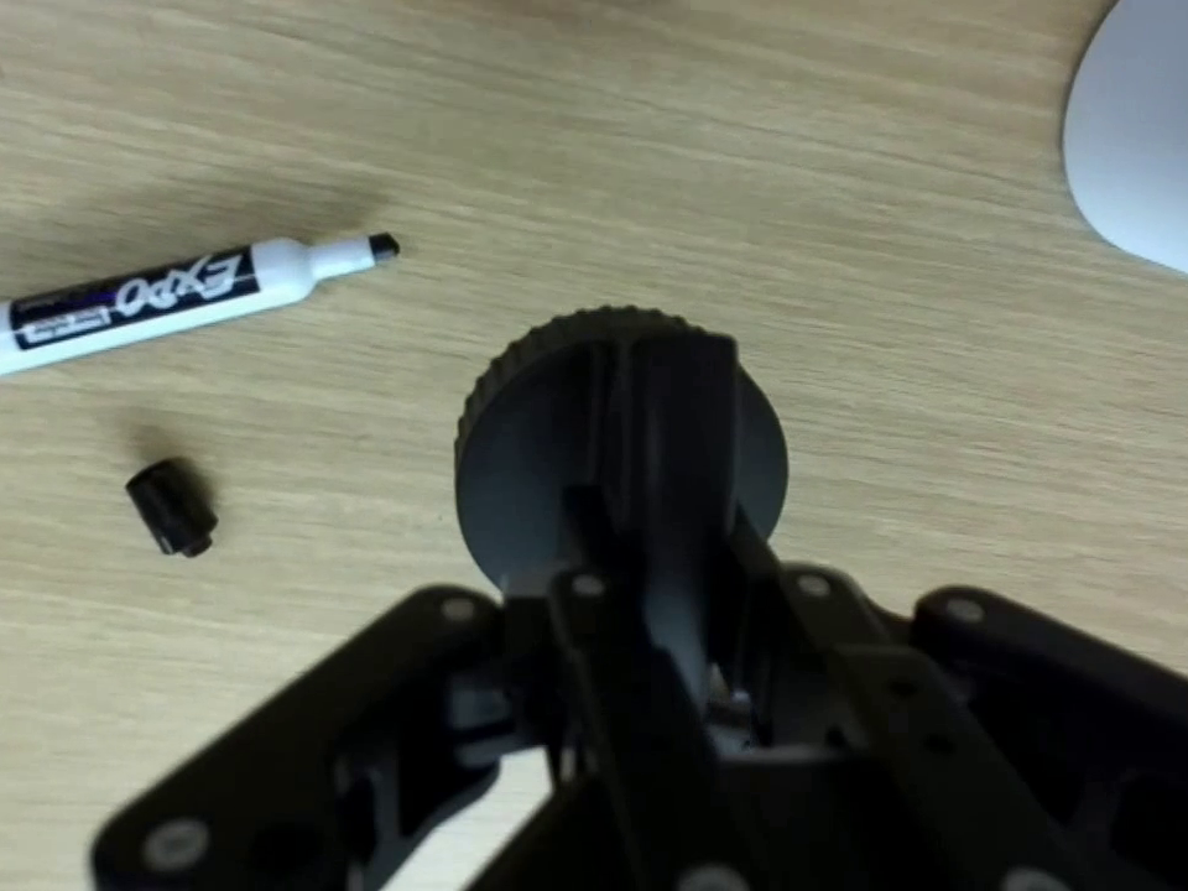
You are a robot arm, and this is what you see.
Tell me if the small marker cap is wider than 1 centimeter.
yes
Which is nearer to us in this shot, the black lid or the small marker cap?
black lid
